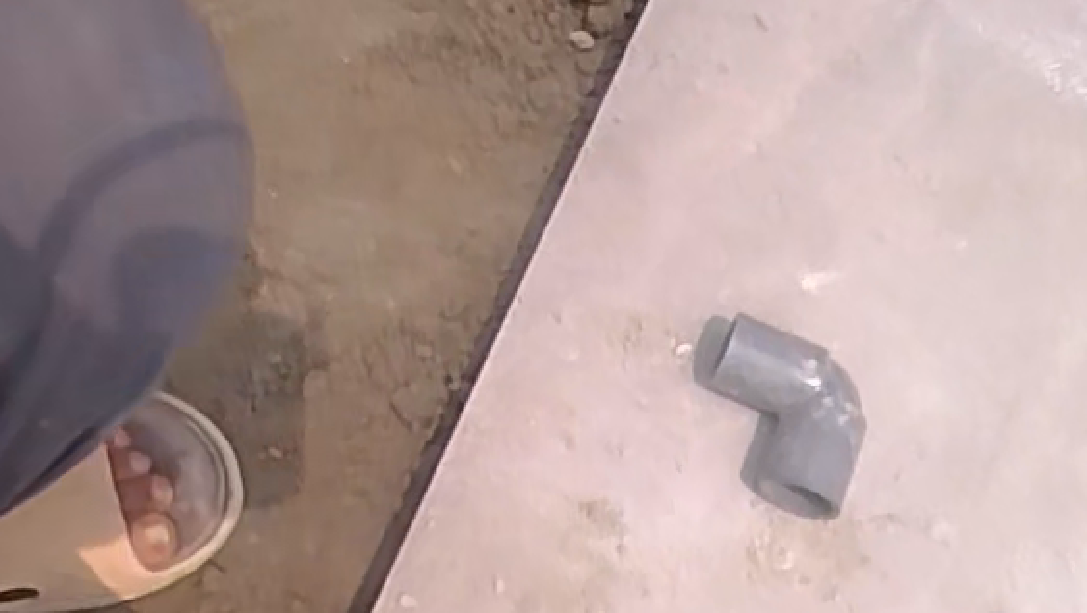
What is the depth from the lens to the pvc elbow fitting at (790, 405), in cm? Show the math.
Opposite edges: (780, 329), (780, 508)
True size parallel to the image plane ~ 8.7 cm
Size in the image = 508 - 329 = 179 px
Focal length ~ 1140 px
Distance from the camera = focal length * true size / size in the image = 1140 * 8.7 / 179 = 55.4 cm
